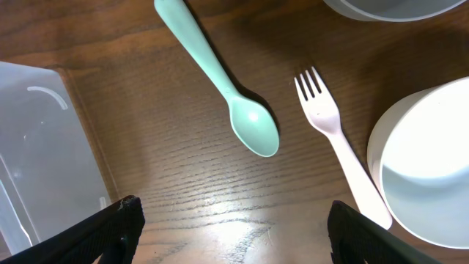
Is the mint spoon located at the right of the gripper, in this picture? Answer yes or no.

Yes.

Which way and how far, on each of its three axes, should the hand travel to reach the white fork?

Estimate: 72 mm right, 8 mm up and 116 mm forward.

